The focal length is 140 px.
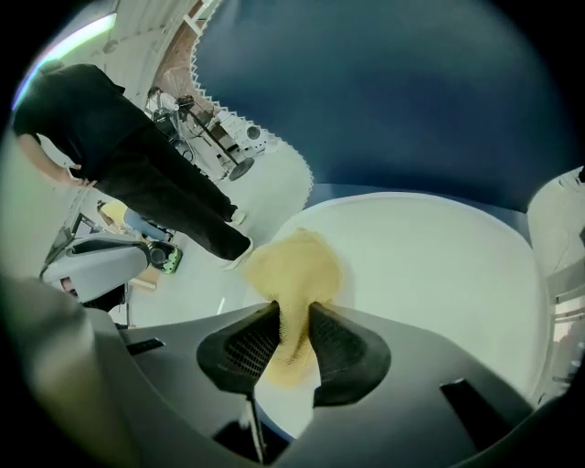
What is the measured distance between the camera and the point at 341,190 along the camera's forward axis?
0.21 m

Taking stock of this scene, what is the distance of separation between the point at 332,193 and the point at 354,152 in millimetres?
76

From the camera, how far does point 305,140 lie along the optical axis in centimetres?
15.9

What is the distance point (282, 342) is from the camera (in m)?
0.10

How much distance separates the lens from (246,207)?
115.9 cm

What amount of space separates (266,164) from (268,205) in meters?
0.65

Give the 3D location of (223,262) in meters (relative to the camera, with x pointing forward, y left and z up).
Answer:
(0.851, 0.479, -0.185)

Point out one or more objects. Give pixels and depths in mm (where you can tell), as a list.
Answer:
- seat (439, 274)
- cloth (291, 271): 105 mm

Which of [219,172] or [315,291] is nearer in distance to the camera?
[315,291]

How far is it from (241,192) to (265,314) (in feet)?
4.75

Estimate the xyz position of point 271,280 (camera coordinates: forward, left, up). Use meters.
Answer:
(0.106, 0.018, -0.036)

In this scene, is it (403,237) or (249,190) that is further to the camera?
(249,190)

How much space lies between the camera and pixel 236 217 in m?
1.02

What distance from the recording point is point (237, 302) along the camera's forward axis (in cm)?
74.8

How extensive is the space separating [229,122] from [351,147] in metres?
2.30

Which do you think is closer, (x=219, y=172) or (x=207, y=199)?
(x=207, y=199)

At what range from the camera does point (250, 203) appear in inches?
45.68

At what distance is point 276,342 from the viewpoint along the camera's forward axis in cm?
9.6
